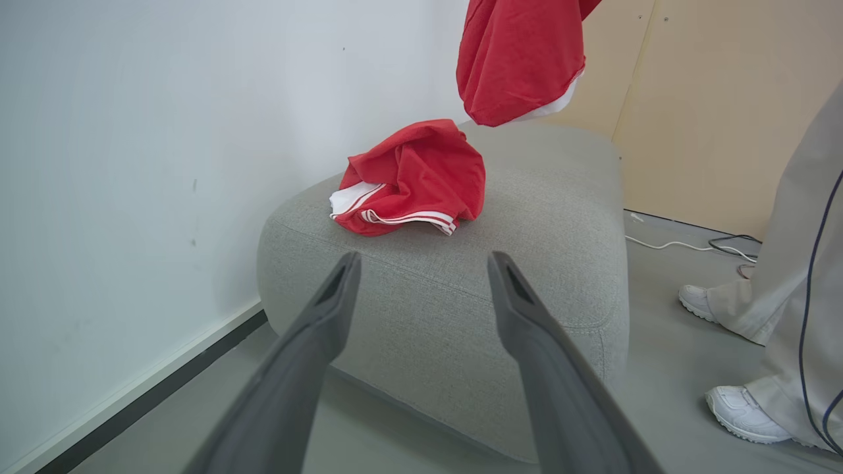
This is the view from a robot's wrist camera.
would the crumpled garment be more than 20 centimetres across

no

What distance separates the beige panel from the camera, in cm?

115.2 centimetres

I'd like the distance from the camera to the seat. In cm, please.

38.3 centimetres

